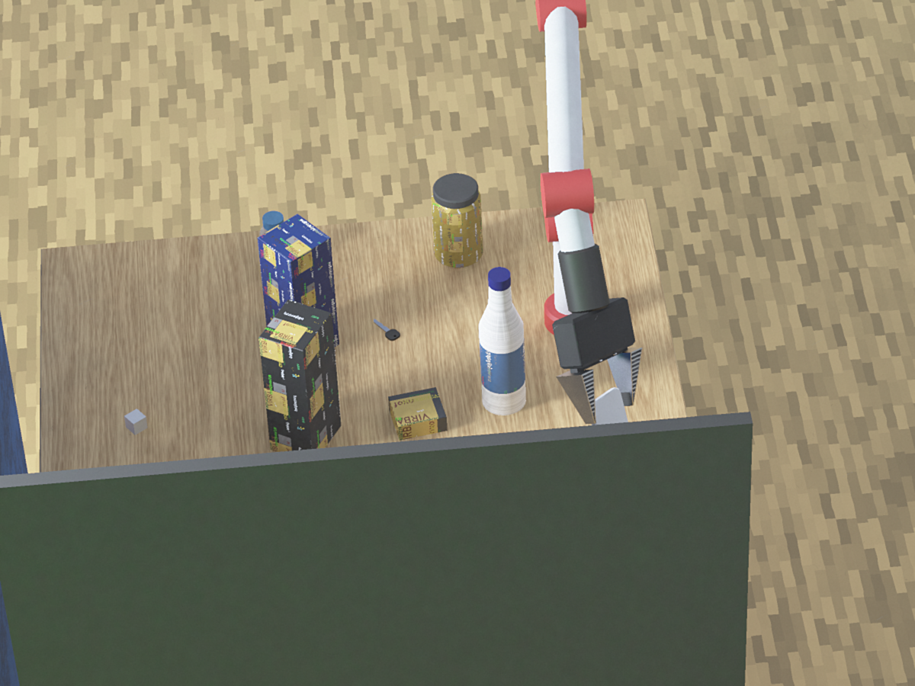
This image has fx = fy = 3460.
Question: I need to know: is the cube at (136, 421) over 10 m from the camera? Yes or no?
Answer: No.

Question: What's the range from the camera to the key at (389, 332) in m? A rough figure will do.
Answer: 4.8 m.

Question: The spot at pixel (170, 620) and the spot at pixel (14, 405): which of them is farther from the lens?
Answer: The spot at pixel (14, 405).

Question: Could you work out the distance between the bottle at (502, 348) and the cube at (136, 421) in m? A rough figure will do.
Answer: 0.5 m.

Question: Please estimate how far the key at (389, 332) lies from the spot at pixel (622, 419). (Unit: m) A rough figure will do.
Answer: 0.6 m.

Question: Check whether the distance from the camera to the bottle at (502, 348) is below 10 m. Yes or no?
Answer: Yes.

